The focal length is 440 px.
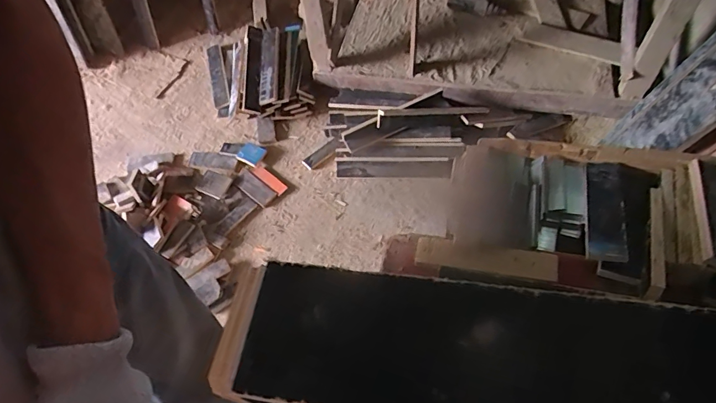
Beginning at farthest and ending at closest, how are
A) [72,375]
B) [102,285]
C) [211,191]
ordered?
[211,191]
[102,285]
[72,375]

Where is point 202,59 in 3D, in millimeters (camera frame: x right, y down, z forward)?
(-701, -641, 1967)

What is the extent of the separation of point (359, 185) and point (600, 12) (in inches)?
43.33

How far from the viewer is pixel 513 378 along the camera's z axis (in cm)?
17.5

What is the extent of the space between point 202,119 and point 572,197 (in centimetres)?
151.9

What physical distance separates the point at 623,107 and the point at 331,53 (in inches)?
40.36

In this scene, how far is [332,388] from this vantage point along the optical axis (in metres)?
0.181

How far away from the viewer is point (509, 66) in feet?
4.982

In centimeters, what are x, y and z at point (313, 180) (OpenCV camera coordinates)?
(-16.0, -7.5, 156.8)

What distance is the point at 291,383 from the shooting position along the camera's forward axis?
0.183 metres

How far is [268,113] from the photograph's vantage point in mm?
1715

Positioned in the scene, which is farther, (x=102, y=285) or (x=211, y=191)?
(x=211, y=191)

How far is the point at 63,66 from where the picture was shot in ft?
1.016

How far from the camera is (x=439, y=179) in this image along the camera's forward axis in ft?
4.791

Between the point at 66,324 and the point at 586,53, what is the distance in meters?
1.635

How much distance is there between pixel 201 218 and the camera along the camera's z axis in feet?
4.972

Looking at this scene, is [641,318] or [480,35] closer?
[641,318]

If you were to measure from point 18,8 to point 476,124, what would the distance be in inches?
54.63

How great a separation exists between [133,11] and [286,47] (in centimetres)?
78.4

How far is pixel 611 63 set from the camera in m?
1.451

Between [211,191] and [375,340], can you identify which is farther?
[211,191]

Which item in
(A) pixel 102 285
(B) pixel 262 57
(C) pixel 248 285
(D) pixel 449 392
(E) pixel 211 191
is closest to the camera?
(D) pixel 449 392

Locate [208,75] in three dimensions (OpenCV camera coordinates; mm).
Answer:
(-652, -550, 1896)
